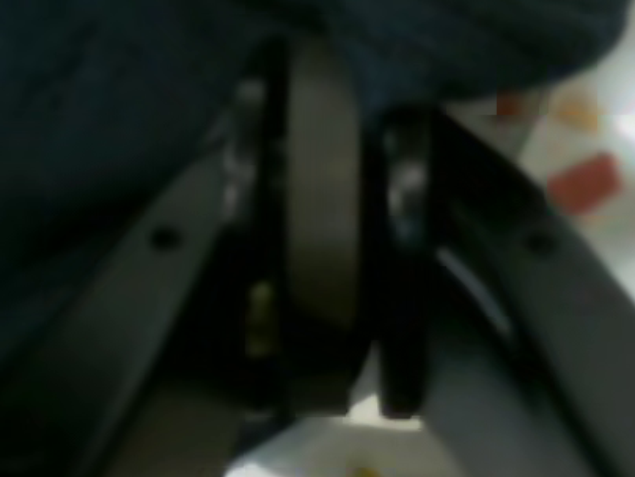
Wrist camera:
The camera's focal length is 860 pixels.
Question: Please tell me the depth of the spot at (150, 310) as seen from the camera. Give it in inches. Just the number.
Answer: 3.1

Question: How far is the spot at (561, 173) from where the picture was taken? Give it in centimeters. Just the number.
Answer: 13.3

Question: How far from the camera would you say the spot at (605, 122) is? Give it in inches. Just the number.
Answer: 5.1

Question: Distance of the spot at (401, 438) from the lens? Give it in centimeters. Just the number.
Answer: 15.5

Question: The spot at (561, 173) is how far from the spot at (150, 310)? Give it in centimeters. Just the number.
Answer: 7.8

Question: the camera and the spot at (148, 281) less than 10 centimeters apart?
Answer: yes

